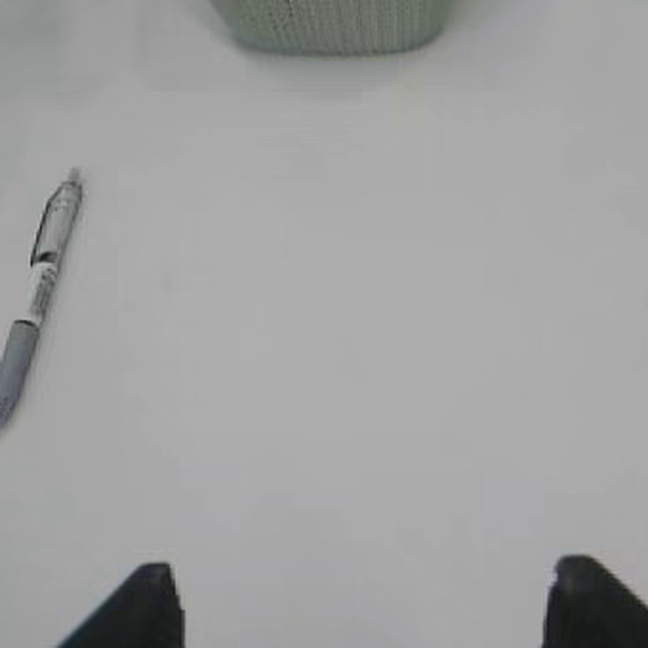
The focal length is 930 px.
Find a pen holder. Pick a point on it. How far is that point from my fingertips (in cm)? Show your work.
Where the fingertips would meet: pixel (356, 587), depth ≈ 12.1 cm
Pen holder: pixel (305, 12), depth ≈ 47.7 cm
Forward = object depth - fingertip depth = 47.7 - 12.1 = 35.6 cm
Right of the fingertips ≈ -2.9 cm
Down from the fingertips ≈ -21.8 cm
Distance = √(forward² + right² + down²) = √(35.6² + (-2.9)² + (-21.8)²) = 41.8 cm
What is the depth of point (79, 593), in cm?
38.7
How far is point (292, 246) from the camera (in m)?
0.46
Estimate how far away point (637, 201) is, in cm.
44.9
